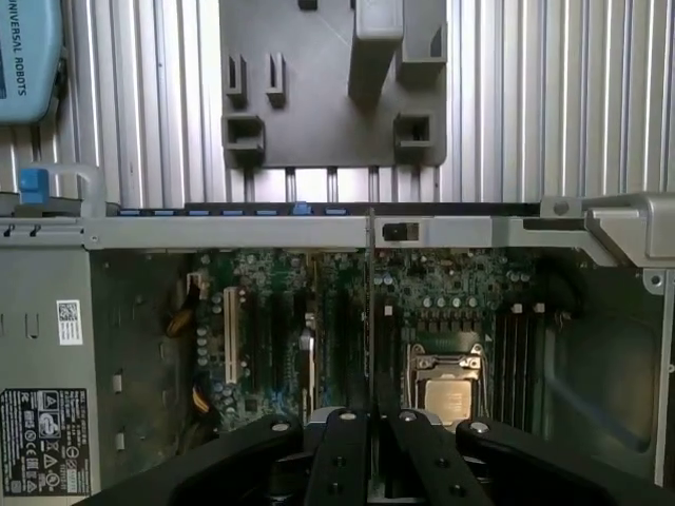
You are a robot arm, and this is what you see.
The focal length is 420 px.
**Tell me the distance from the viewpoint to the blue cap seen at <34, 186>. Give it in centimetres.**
23.0

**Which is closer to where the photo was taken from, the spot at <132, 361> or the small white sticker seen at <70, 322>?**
small white sticker seen at <70, 322>

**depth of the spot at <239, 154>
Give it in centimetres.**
36.7

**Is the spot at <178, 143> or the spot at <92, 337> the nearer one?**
spot at <92, 337>

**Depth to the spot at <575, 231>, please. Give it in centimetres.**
24.3

